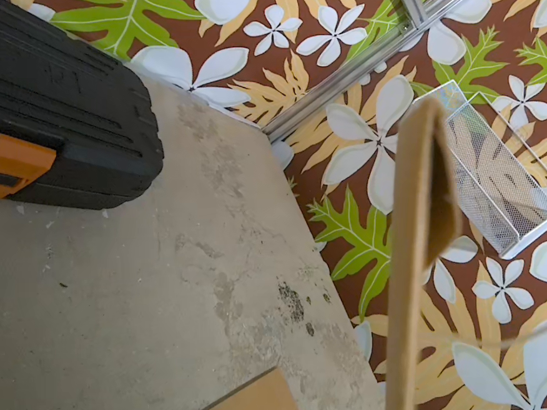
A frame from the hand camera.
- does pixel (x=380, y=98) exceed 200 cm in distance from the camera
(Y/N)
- N
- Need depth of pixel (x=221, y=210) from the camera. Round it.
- Roughly 59 cm
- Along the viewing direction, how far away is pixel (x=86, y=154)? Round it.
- Roughly 36 cm
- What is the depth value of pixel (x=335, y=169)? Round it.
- Roughly 84 cm
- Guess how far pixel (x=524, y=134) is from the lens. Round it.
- Roughly 64 cm
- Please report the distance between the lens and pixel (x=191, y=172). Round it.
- Roughly 58 cm
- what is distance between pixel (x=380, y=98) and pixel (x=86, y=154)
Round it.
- Roughly 58 cm
